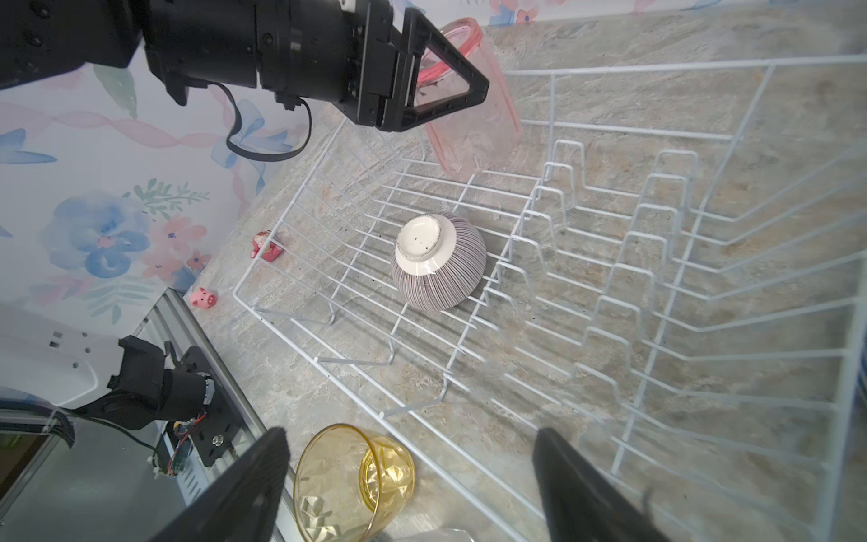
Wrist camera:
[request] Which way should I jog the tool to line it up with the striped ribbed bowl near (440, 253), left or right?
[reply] Hmm, right.
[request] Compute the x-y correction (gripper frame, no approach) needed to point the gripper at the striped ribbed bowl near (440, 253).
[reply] Move 3.3 centimetres right and 3.4 centimetres down.
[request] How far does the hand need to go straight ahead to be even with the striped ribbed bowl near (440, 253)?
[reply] Close to 21.5 centimetres.
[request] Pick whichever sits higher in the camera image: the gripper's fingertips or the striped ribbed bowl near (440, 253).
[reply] In the camera image, the striped ribbed bowl near (440, 253) appears higher than the gripper's fingertips.
